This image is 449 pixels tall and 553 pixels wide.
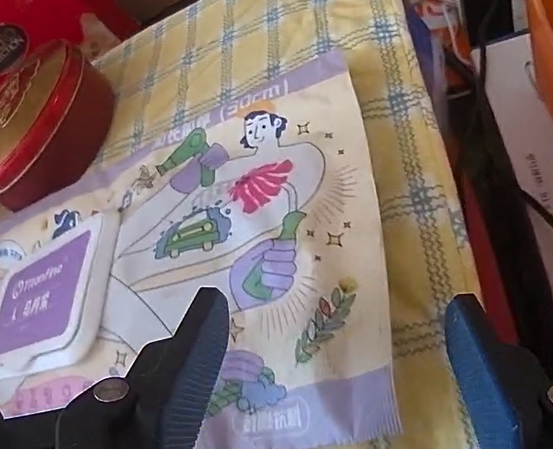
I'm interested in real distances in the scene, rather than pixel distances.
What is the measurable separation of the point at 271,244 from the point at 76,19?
1.950 feet

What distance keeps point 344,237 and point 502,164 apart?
0.482ft

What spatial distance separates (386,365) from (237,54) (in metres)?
0.19

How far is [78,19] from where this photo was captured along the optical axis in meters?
0.59

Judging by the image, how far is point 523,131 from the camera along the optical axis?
9.42 inches

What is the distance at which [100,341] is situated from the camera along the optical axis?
16.5 cm

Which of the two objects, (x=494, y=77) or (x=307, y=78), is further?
(x=494, y=77)

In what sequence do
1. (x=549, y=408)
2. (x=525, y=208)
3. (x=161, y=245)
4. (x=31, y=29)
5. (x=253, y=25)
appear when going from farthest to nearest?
(x=31, y=29) → (x=253, y=25) → (x=525, y=208) → (x=161, y=245) → (x=549, y=408)

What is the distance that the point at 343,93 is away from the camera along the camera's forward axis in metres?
0.18

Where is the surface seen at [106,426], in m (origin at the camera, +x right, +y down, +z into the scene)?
(-0.030, 0.035, 0.073)

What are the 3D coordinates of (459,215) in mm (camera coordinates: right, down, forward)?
(60, -2, 150)

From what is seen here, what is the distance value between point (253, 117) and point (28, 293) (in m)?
0.14

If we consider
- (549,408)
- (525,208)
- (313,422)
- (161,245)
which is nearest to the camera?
(549,408)

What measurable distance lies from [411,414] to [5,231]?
0.26 metres

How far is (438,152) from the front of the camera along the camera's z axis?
16.4 centimetres

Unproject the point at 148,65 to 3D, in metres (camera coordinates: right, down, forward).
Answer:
(-0.085, -0.100, 0.290)

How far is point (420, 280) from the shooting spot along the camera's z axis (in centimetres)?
14.8

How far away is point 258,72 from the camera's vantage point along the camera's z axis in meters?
0.23

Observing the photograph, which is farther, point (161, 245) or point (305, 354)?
point (161, 245)

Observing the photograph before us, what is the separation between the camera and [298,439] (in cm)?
12.2

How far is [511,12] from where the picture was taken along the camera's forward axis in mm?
327

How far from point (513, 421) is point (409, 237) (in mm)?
92

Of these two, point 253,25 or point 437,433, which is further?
point 253,25
